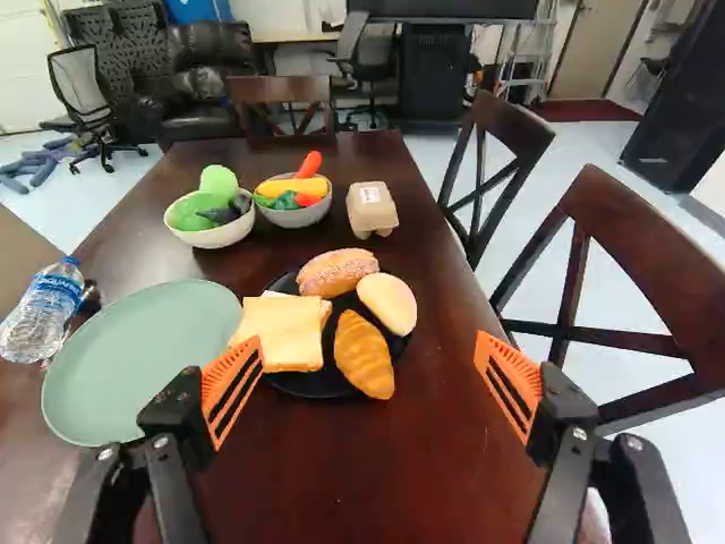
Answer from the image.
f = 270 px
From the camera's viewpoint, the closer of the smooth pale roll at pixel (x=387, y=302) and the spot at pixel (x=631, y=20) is the smooth pale roll at pixel (x=387, y=302).
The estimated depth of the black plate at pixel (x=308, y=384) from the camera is 34.8 centimeters.
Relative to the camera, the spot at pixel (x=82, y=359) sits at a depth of 37.1 centimeters.
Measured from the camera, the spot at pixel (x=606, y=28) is 342.1 centimeters away.
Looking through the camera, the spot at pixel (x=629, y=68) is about 369.0 centimeters away.
